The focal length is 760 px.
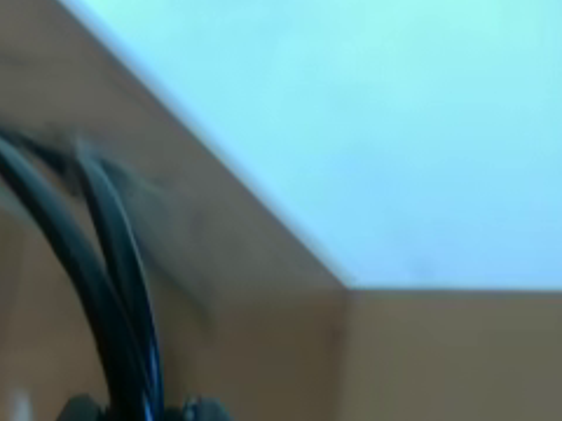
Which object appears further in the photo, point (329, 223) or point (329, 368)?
point (329, 368)

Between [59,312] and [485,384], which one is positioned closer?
[59,312]

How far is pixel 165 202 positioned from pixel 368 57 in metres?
0.224

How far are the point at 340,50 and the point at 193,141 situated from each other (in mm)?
202

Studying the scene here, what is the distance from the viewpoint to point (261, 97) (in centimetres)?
68.6

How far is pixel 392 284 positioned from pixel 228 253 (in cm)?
40.7

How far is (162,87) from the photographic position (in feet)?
2.249

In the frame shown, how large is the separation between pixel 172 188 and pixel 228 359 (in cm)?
20.4

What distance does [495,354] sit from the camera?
1075mm

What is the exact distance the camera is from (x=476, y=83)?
639 mm

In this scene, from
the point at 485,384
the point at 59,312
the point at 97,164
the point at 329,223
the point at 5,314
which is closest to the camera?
the point at 5,314

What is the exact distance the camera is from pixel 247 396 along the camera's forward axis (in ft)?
2.755

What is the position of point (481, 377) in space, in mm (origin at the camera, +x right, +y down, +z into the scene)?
(255, 218, 1068)

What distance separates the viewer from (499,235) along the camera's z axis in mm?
936

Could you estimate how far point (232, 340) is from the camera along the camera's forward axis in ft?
2.674

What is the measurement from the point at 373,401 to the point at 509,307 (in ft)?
0.729

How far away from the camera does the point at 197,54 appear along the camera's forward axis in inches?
24.84

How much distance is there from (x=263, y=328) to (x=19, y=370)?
1.342 ft

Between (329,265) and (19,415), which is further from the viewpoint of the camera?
(329,265)

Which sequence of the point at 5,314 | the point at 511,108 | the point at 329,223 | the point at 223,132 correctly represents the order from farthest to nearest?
the point at 329,223 → the point at 223,132 → the point at 511,108 → the point at 5,314

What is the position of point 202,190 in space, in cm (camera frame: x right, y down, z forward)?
(-8.0, -2.0, 76.1)

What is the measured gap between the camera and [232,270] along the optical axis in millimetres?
821

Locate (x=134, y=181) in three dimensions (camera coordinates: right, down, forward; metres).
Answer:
(-0.127, -0.025, 0.648)
